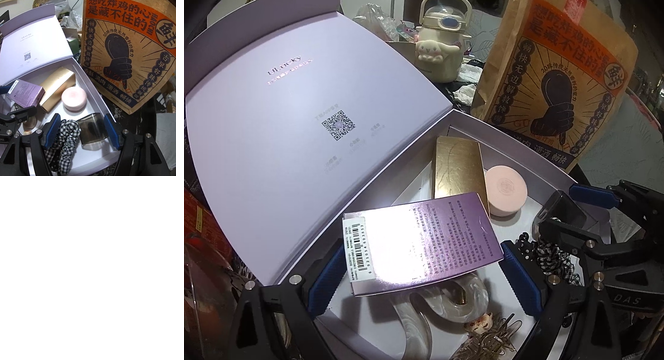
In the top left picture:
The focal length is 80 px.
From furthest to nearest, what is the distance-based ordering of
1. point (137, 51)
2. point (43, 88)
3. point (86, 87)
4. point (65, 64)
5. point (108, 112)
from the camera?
point (65, 64) → point (86, 87) → point (43, 88) → point (108, 112) → point (137, 51)

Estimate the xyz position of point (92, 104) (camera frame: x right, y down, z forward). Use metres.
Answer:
(0.008, 0.032, 0.166)

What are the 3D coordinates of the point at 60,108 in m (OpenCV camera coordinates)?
(-0.059, 0.043, 0.168)

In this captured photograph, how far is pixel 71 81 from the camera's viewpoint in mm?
183

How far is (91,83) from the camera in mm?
141

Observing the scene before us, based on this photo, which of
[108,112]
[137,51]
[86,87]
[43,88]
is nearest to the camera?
[137,51]

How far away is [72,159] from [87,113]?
0.325 ft

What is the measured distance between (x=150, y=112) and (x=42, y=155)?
0.241 metres

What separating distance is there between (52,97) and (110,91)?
0.378 feet

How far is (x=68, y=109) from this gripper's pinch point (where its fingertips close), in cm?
5.3

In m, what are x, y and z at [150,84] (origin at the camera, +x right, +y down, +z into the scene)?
(0.091, -0.006, 0.096)

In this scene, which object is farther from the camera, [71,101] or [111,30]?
[71,101]

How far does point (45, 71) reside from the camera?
179 mm

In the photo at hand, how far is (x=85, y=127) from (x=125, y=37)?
141 mm

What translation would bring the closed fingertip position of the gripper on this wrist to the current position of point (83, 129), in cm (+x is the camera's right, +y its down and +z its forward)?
(0.1, 2.1, -0.9)

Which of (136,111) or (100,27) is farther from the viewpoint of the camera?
(136,111)

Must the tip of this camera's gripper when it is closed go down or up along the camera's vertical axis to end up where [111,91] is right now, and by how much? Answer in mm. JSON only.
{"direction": "up", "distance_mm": 37}

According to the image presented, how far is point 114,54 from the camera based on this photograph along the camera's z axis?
11.5 cm

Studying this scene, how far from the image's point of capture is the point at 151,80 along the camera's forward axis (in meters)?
0.092

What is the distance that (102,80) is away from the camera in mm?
165

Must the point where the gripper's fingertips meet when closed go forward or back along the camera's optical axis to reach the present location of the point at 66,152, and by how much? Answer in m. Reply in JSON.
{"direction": "back", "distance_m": 0.038}

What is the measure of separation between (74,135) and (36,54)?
0.195 m

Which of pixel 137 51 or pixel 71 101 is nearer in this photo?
pixel 137 51

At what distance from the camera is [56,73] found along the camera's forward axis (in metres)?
0.177

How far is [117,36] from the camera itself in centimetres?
9.2

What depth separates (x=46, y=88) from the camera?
0.152 metres

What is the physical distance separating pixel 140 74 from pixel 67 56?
158 mm
